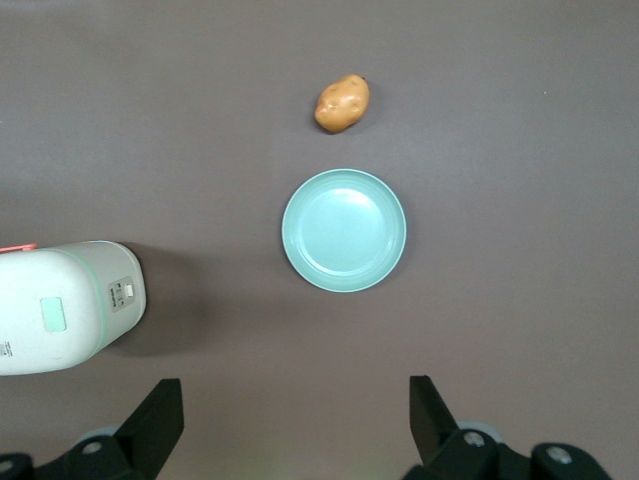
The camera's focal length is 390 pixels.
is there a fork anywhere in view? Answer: no, there isn't a fork in view.
The orange-brown potato at (342, 103) or pixel (149, 248), which one's closer? Answer: Of pixel (149, 248) and the orange-brown potato at (342, 103), nearest the camera position is the orange-brown potato at (342, 103).
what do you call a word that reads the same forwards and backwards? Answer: a palindrome
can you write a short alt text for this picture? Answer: a potato, a turquoise plate and a white appliance-like object on a grey surface, with black gripper parts at the bottom edge.
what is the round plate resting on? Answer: a plain grey surface
Guess how far pixel (117, 86) is from the lens. Answer: The range from the camera to pixel (117, 86) is 63.0 cm.
Looking at this photo, what's the depth of the pale green round plate at (344, 230)? Answer: The camera sees the pale green round plate at (344, 230) at a depth of 63.3 cm.
